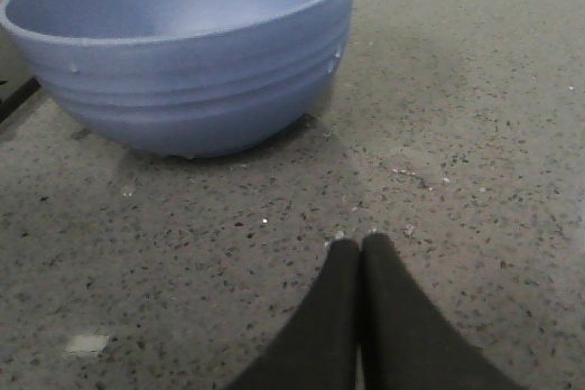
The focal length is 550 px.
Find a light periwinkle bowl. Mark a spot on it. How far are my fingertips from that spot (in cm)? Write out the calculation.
Where the fingertips would meet: at (366, 277), depth: about 11.7 cm
Light periwinkle bowl: at (187, 49), depth: about 18.4 cm
Forward = object depth - fingertip depth = 18.4 - 11.7 = 6.7 cm
Right of the fingertips: about -5.9 cm
Down from the fingertips: about -5.8 cm
Distance = sqrt(forward^2 + right^2 + down^2) = sqrt(6.7^2 + (-5.9)^2 + (-5.8)^2) = 10.6 cm
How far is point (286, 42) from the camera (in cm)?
20.0
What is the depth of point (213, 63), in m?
0.190
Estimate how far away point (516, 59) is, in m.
0.328
